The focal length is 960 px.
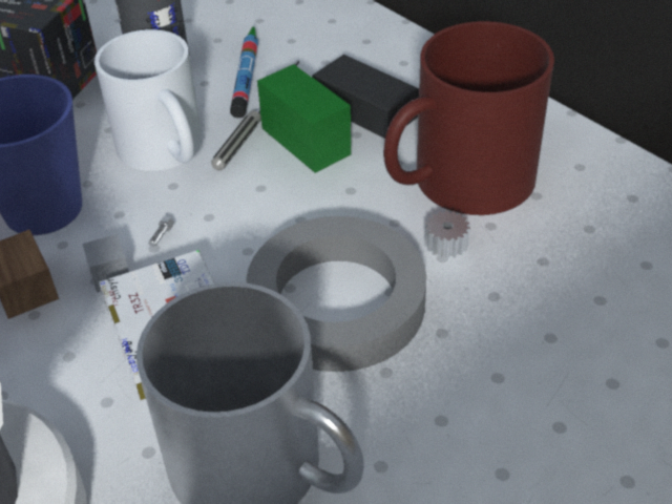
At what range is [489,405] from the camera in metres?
0.567

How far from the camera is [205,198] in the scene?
70.6 centimetres

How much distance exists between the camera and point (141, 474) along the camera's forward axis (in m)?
0.539

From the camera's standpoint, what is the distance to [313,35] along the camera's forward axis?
0.859 meters

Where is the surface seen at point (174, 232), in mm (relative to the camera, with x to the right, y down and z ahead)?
(-115, -14, 681)

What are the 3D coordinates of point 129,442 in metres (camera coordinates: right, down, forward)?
(-0.120, 0.111, 0.555)

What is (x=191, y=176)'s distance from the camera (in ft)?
2.376

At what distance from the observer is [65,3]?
764mm

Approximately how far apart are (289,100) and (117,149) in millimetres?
141

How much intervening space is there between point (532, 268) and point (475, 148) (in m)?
0.088

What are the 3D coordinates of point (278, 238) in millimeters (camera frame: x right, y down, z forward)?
(-38, -9, 638)

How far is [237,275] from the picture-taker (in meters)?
0.649

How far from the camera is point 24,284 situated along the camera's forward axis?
24.22 inches

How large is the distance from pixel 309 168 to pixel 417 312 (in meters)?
0.181

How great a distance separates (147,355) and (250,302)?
6.2 centimetres

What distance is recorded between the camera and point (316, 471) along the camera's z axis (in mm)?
505
